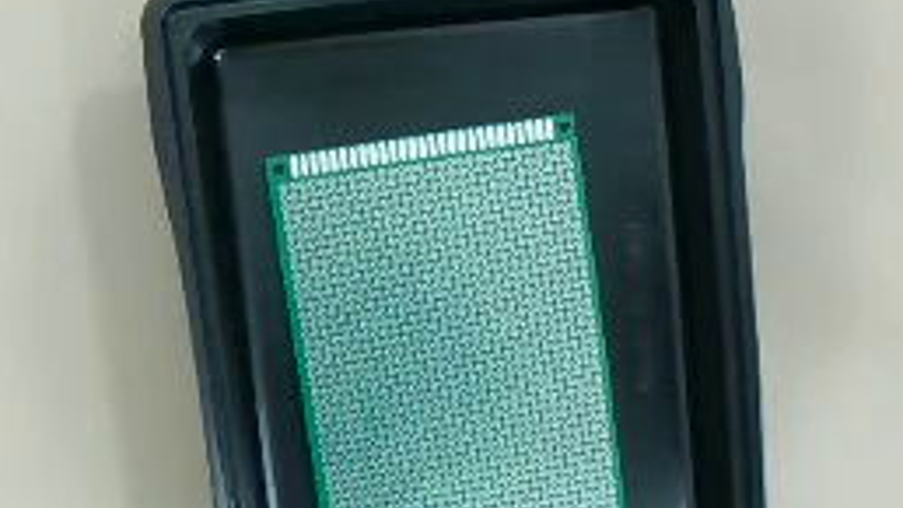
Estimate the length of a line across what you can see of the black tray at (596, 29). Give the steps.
Physical size ≈ 13.4 cm
Opposite edges: (199, 370), (752, 303)
Apparent size = sqrt((752 - 199)^2 + (370 - 303)^2) = 557 px
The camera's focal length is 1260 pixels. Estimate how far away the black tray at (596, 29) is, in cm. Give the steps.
Depth = focal length * physical size / apparent size = 1260 * 13.4 / 557 = 30.3 cm
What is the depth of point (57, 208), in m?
0.32
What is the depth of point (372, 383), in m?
0.32
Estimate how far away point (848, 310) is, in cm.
32.3
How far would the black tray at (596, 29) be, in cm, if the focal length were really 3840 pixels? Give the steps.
Depth = focal length * physical size / apparent size = 3840 * 13.4 / 557 = 92.4 cm
